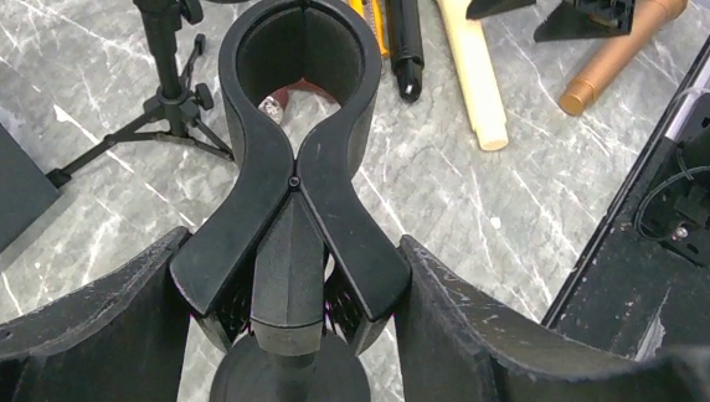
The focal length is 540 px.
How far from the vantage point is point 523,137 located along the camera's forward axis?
1.696ft

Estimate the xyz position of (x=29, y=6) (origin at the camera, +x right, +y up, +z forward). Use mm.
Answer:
(-315, 187, 487)

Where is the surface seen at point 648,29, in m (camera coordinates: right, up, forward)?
(0.309, 0.182, 0.576)

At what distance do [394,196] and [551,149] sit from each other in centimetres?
16.6

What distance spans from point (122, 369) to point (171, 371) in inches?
1.19

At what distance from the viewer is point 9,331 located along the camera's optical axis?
0.077 meters

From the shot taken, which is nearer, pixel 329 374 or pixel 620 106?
pixel 329 374

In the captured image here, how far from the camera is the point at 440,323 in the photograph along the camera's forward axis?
0.091 meters

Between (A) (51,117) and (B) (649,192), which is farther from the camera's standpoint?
(B) (649,192)

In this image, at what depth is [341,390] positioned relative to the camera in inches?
14.61

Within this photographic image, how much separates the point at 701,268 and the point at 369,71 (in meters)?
0.453

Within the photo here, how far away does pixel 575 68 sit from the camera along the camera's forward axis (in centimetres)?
56.9

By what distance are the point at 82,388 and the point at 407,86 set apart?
0.451 meters

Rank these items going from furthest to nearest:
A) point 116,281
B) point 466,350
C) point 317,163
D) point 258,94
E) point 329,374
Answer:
point 329,374 > point 258,94 > point 317,163 > point 116,281 > point 466,350

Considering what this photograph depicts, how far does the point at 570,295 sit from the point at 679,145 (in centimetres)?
19.6

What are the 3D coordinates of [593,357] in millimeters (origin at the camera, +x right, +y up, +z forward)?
(30, -19, 69)

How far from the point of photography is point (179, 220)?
0.421 m

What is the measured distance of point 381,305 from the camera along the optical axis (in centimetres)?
11.8

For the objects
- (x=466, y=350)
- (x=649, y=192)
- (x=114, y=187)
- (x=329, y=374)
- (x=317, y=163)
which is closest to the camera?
(x=466, y=350)

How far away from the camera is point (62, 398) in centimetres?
6.5

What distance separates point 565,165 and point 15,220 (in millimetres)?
463

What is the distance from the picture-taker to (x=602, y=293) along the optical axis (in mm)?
456

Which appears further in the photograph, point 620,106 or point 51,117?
point 620,106
